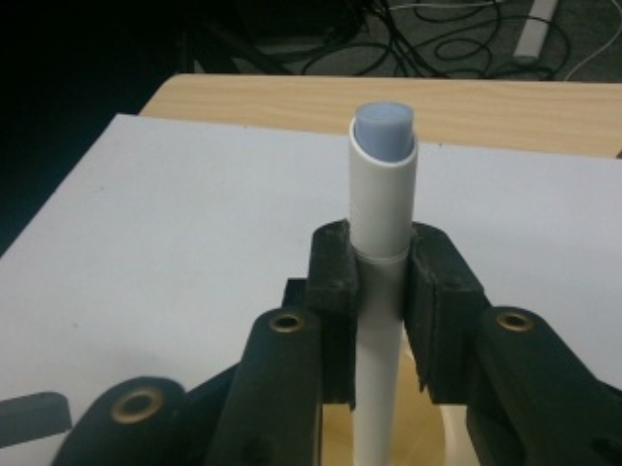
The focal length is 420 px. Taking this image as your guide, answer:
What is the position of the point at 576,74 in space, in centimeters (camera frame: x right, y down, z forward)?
(70.6, -42.1, 107.0)

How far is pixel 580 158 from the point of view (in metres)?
0.278

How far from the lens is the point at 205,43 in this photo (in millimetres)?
1334

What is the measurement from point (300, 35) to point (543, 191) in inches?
53.78

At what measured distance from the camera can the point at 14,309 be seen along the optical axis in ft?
1.317

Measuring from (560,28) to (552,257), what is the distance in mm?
1243

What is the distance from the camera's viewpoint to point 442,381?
0.081 metres

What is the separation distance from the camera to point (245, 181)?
38.5 centimetres

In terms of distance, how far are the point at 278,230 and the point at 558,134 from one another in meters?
0.233

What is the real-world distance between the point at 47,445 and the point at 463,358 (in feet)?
1.116

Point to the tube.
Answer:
(380, 195)

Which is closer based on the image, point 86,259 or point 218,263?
point 218,263

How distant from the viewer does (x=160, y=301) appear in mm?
344

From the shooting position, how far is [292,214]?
34.4 cm

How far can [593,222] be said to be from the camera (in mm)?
252

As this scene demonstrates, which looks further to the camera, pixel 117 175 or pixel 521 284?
pixel 117 175

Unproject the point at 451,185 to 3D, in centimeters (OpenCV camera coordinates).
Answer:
(10.4, -3.5, 30.4)
